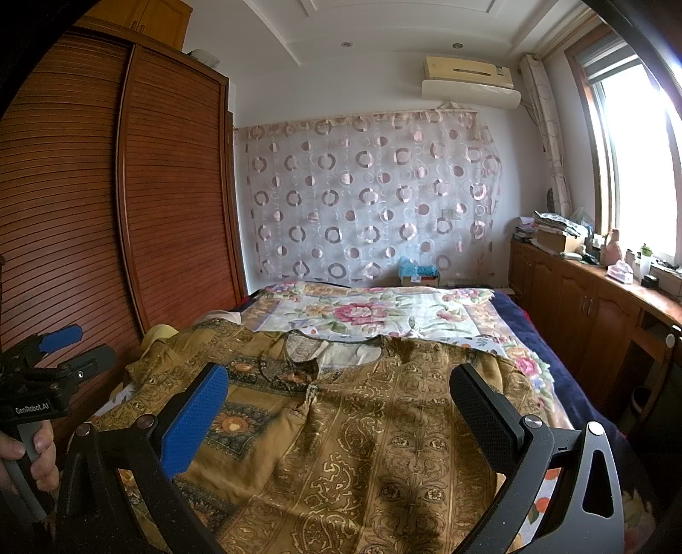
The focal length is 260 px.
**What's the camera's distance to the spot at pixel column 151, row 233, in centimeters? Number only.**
80.0

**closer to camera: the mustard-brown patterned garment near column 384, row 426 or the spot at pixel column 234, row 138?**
mustard-brown patterned garment near column 384, row 426

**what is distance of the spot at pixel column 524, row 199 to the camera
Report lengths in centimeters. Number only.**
174.6

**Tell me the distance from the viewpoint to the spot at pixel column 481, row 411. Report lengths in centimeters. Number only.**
7.8

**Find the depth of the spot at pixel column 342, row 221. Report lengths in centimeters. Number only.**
210.3

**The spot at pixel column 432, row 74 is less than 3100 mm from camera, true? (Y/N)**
Y

